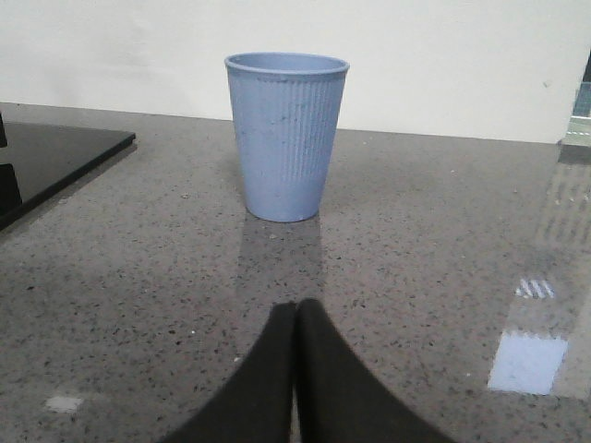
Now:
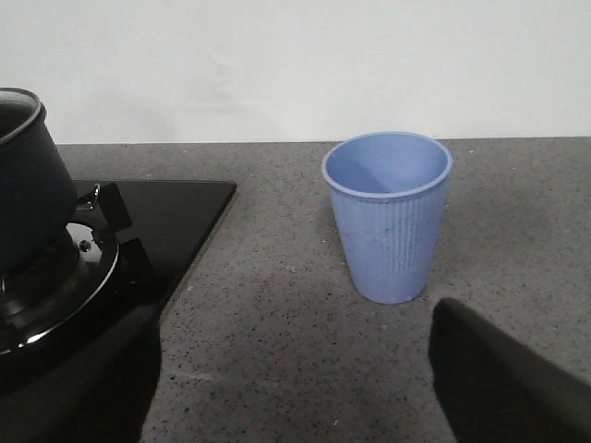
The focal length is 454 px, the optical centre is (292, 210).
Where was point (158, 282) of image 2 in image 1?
[25, 191]
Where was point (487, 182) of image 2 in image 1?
[383, 155]
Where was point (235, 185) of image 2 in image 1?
[133, 134]
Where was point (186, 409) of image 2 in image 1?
[31, 287]
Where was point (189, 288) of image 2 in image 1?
[62, 201]
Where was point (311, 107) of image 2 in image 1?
[224, 80]
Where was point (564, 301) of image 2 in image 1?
[445, 227]
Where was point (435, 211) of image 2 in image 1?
[330, 108]
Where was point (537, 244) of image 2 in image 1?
[424, 193]
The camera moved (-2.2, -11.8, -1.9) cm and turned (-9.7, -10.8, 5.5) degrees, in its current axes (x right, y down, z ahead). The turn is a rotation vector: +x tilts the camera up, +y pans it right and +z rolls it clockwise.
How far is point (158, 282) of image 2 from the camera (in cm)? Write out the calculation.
In image 1: (25, 191)
Lens distortion: small
Corrected for the turn = (25, 191) rotated by (9.7, 10.8, -5.5) degrees = (123, 138)
Disparity in y = 138 - 282 = -144 px
Pixels from centre = 138 - 210 = -72 px
Depth = (focal length * move down - pixels from centre * move ahead) / disparity = (454 * (-11.8) - (-72) * (-1.9)) / (-144) = (-5357.2 - 136.8) / (-144) = -5494 / (-144) = 38.2 cm
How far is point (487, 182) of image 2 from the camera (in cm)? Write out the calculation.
In image 1: (383, 155)
Lens distortion: small
Corrected for the turn = (383, 155) rotated by (9.7, 10.8, -5.5) degrees = (472, 55)
Disparity in y = 55 - 182 = -127 px
Pixels from centre = 55 - 210 = -155 px
Depth = (focal length * move down - pixels from centre * move ahead) / disparity = (454 * (-11.8) - (-155) * (-1.9)) / (-127) = (-5357.2 - 294.5) / (-127) = -5651.7 / (-127) = 44.5 cm
